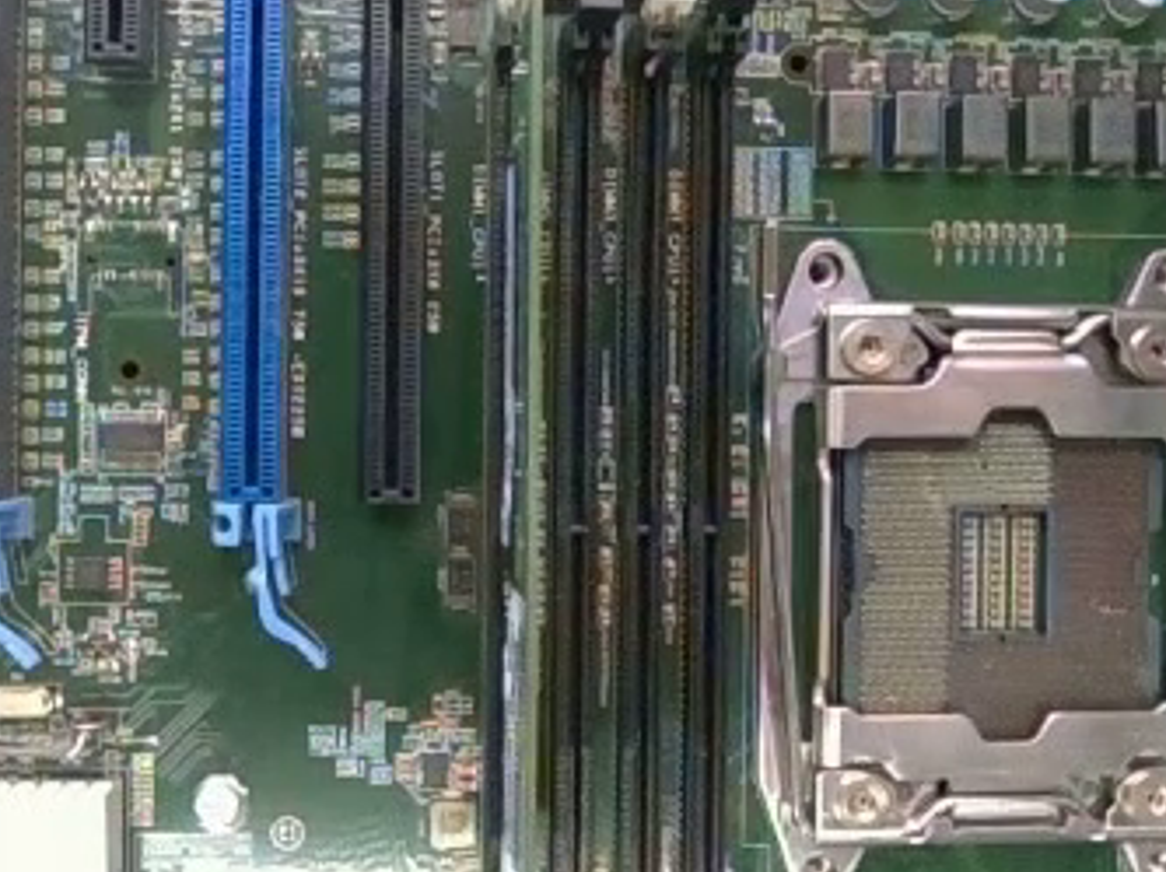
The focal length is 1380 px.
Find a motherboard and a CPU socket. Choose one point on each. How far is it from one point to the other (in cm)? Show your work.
Motherboard: pixel (400, 309), depth ≈ 21.1 cm
CPU socket: pixel (999, 534), depth ≈ 21.5 cm
Difference across the image ≈ 9.9 cm
Depth difference = 21.5 - 21.1 = 0.4 cm
Distance = √(difference across the image² + depth difference²) = √(9.9² + 0.4²) = 9.9 cm
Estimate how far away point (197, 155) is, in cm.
21.1
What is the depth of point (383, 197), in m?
0.210
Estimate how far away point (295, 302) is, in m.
0.212
